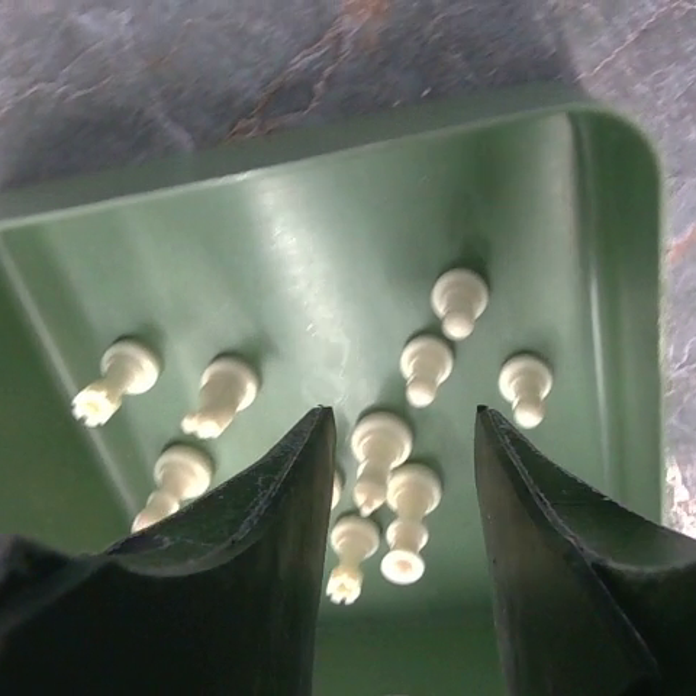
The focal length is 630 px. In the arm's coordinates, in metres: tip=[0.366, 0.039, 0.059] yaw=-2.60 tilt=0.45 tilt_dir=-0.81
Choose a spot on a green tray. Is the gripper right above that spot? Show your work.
Green tray: pixel (263, 250)
Going straight down, the gripper lands at: (418, 351)
Gap right in the picture ≈ -0.045 m
Gap up in the picture ≈ 0.030 m
Picture right, in the arm's axes = (cos(yaw), sin(yaw)) = (cos(-2.60), sin(-2.60)) = (-0.857, -0.516)
Picture up, in the arm's axes = (-sin(yaw), cos(yaw)) = (0.516, -0.857)
Move = gap right × picture right + gap up × picture up = -0.045 × (-0.857, -0.516) + 0.030 × (0.516, -0.857) = (0.054, -0.002) m
Target = tip + move = (0.366, 0.039) + (0.054, -0.002) = (0.420, 0.037) m
Length of the move = √(0.054² + (-0.002)²) = 0.054 m
Lined up (within 0.02 m)? 0.054 ≥ 0.02, so no
